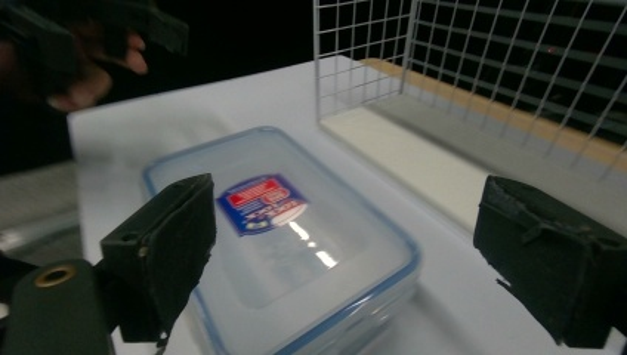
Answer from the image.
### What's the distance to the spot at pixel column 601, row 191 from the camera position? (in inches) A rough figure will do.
Roughly 12 in.

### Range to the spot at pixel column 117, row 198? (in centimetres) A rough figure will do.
Roughly 32 cm.

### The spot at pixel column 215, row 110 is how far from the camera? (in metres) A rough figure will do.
Roughly 0.48 m.

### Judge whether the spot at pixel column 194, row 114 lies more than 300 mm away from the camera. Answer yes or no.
Yes.

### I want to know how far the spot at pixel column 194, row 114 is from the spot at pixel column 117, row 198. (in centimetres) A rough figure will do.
Roughly 19 cm.

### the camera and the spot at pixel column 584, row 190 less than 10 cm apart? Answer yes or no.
No.

